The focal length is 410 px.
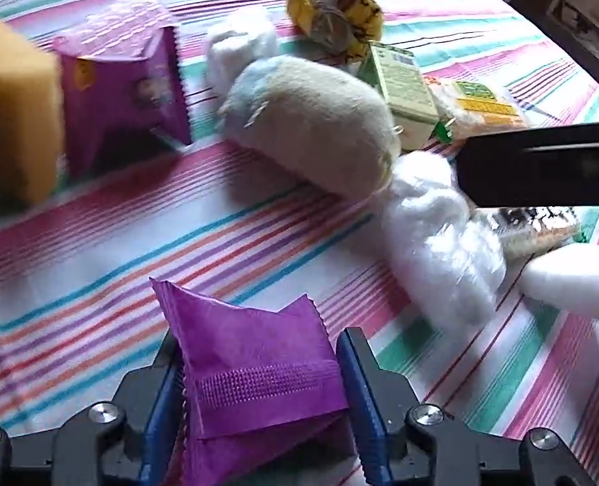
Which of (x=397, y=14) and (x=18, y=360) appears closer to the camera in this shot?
(x=18, y=360)

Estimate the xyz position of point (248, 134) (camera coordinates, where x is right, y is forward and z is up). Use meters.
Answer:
(-0.021, 0.163, 0.045)

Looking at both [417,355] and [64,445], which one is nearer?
[64,445]

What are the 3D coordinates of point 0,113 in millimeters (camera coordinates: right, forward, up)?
(-98, 102, 43)

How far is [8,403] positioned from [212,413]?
70mm

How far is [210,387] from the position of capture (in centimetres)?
9.3

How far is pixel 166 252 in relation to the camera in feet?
0.46

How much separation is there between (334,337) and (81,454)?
0.10 m

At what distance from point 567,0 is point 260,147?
2.47 metres

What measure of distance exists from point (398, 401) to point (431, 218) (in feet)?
0.26

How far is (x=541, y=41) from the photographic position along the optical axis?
475 millimetres

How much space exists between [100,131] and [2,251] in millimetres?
62

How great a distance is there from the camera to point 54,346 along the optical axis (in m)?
0.11

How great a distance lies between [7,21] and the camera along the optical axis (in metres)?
0.19

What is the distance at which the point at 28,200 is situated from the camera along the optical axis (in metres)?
0.13

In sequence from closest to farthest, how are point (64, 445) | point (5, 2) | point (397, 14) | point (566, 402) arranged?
point (64, 445) < point (566, 402) < point (5, 2) < point (397, 14)

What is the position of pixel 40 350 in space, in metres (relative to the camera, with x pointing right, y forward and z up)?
(-0.083, 0.108, -0.036)

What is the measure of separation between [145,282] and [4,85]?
0.278ft

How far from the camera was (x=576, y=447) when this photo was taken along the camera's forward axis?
0.14 metres

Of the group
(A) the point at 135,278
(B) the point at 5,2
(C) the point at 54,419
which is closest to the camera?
(C) the point at 54,419

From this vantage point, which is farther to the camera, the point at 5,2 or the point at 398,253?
the point at 5,2

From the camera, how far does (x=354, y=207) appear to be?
17.8cm

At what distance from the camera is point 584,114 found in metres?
0.36
